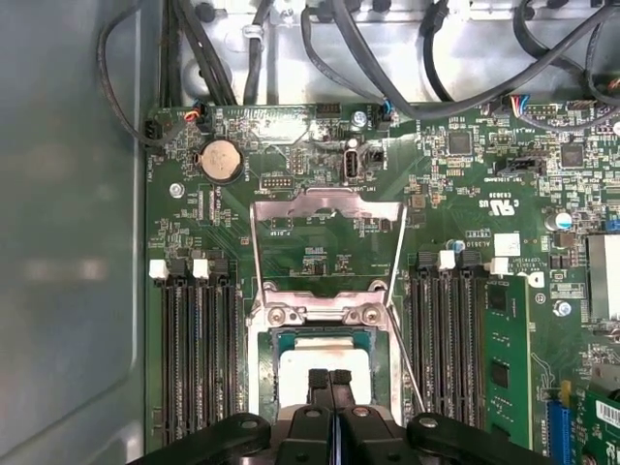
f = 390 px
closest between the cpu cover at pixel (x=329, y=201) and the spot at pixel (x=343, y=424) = the spot at pixel (x=343, y=424)
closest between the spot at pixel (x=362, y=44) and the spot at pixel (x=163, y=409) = the spot at pixel (x=362, y=44)
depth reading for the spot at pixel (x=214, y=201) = 0.197 m
